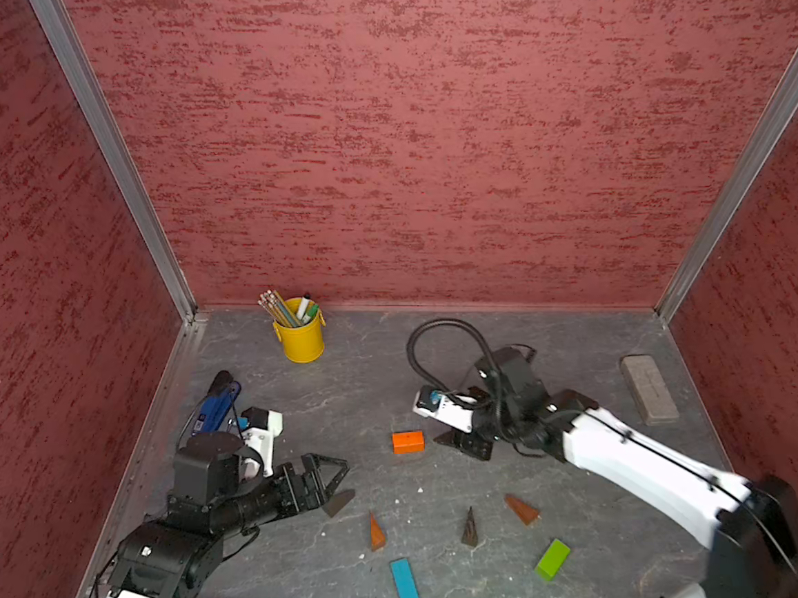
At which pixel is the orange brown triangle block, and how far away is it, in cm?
(378, 538), 85.4 cm
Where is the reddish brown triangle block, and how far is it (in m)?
(527, 514), 0.892 m
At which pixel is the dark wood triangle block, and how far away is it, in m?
(470, 537), 0.856 m
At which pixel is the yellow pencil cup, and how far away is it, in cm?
(303, 343), 109.4 cm
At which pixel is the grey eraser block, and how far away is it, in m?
(655, 403), 1.030 m
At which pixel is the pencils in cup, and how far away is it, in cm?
(270, 300), 100.4 cm
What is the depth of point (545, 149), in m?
0.94
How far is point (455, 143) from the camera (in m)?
0.92
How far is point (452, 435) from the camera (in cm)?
75.4
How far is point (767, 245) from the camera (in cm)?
93.3
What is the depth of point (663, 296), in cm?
123.3
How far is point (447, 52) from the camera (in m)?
0.81
